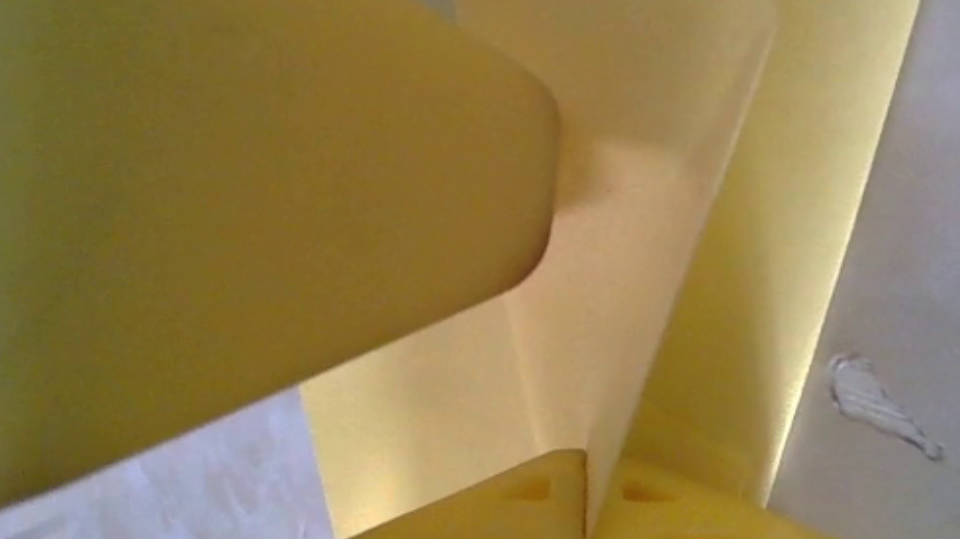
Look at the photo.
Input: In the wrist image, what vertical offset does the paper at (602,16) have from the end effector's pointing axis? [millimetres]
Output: 50 millimeters up
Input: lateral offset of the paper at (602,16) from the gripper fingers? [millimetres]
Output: 2 millimeters right
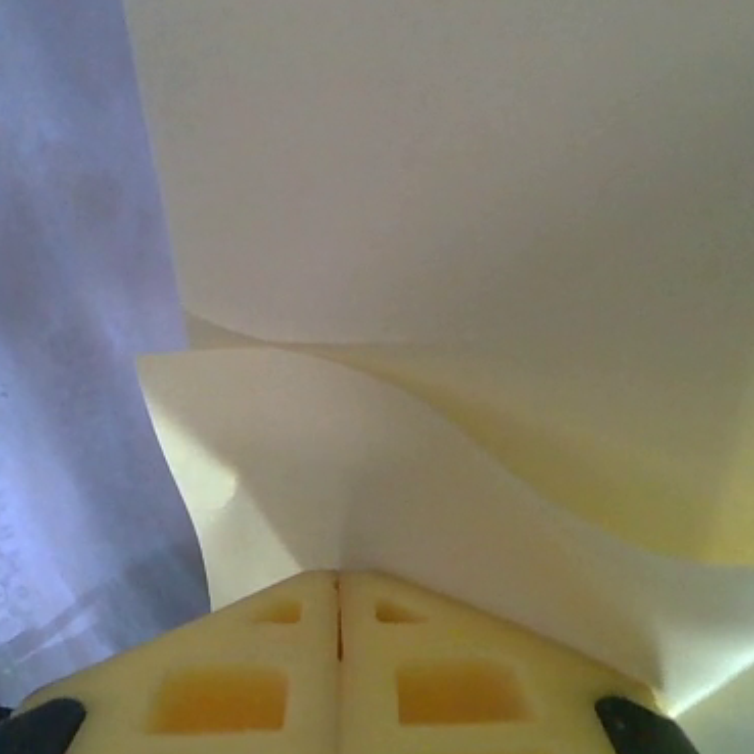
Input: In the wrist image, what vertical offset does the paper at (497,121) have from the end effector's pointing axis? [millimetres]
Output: 58 millimeters up
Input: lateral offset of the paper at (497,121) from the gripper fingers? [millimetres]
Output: 12 millimeters right
